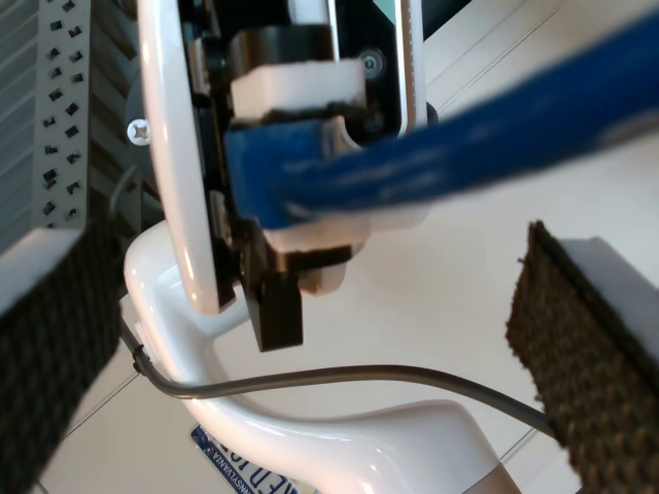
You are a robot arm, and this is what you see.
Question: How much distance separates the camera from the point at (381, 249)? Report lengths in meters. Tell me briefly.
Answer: 1.40 m from the camera.

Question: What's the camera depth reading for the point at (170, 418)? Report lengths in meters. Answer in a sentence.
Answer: I'd say 1.33 m.

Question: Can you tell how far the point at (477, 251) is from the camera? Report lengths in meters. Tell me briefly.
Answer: Somewhere near 1.38 m.

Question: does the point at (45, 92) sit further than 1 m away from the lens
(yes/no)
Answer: Yes

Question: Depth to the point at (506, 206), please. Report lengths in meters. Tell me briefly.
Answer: 1.39 m.

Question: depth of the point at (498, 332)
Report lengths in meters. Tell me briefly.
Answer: About 1.33 m from the camera.

